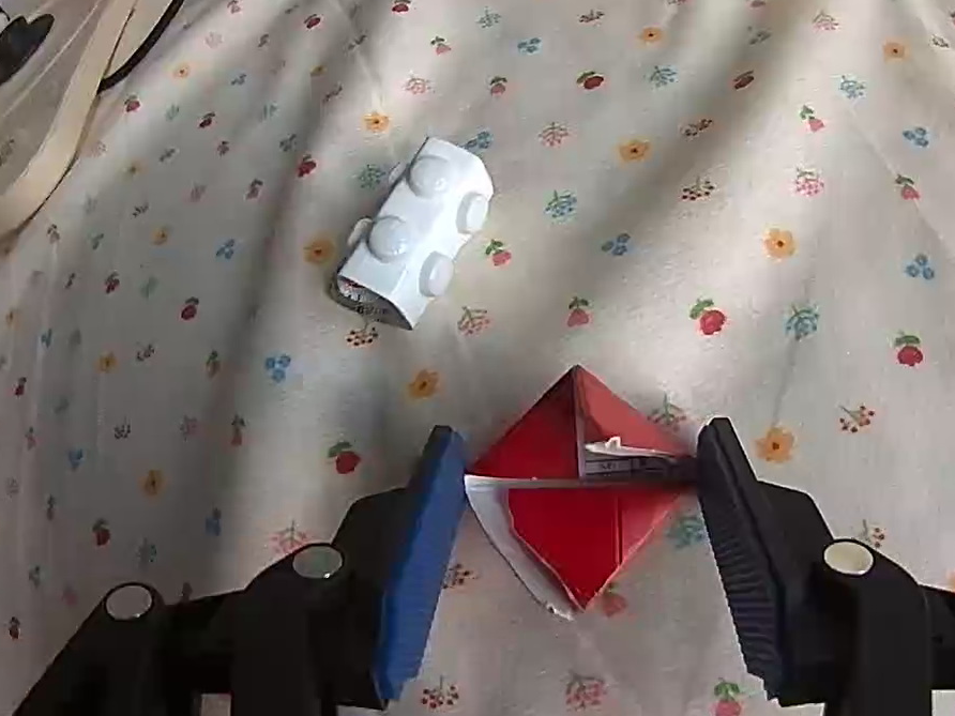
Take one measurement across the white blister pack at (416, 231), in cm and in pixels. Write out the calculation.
Actual size: about 2.1 cm
Endpoints: (378, 209), (457, 255)
Size in pixels = sqrt((457 - 378)^2 + (255 - 209)^2) = 91 px
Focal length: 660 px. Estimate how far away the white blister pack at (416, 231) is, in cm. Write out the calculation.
Depth = focal length * actual size / size in pixels = 660 * 2.1 / 91 = 15.2 cm
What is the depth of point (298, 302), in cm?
15.7
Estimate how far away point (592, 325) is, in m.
0.142
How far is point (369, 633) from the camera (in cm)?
6.8
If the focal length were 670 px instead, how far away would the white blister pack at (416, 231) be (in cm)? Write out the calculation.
Depth = focal length * actual size / size in pixels = 670 * 2.1 / 91 = 15.5 cm
